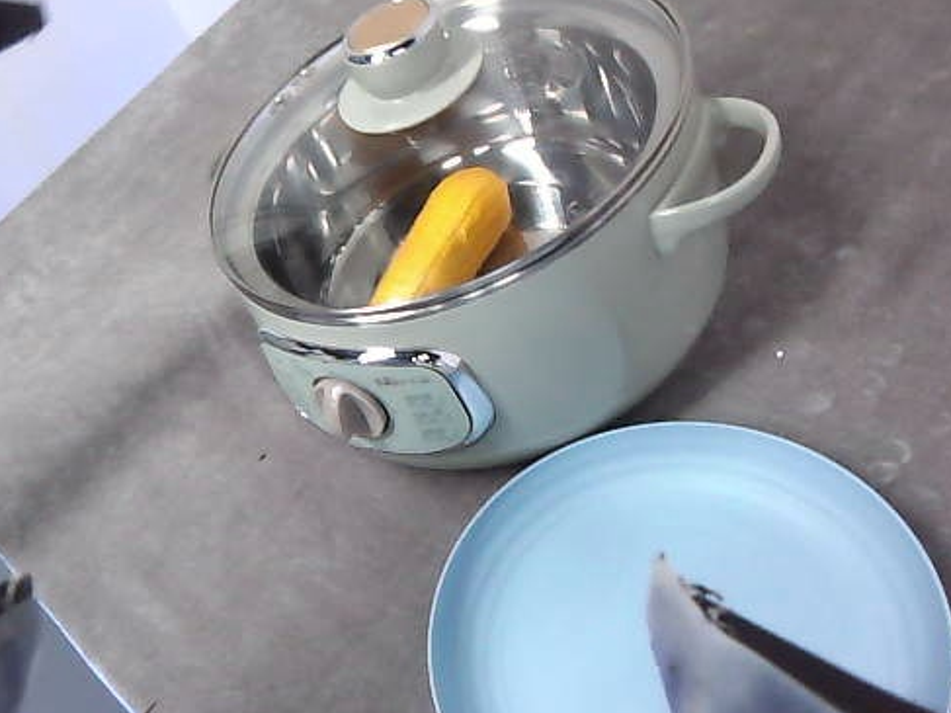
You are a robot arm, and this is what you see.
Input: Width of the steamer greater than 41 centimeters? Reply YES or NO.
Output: NO
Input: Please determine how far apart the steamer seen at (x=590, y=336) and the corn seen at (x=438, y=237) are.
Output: Around 11.6 centimeters.
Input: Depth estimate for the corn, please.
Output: Looks like 45.8 centimeters.
